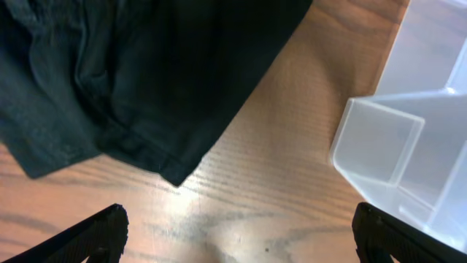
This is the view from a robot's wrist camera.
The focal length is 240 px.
Would the container at (399, 149) have to shift to the right or to the left to be centred horizontally in the shot? Answer in JSON. Answer: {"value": "left"}
Given that the black garment at (132, 74) won't move, must the container at (399, 149) go left or right to reach it? Answer in JSON. Answer: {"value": "left"}
The container at (399, 149) stays put while the black garment at (132, 74) is moved to it. Is that move closer to the camera or farther from the camera? Answer in JSON. Answer: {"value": "farther"}
In the image, does the black garment at (132, 74) appear up or down from the container at (399, 149)? Answer in JSON. Answer: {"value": "up"}
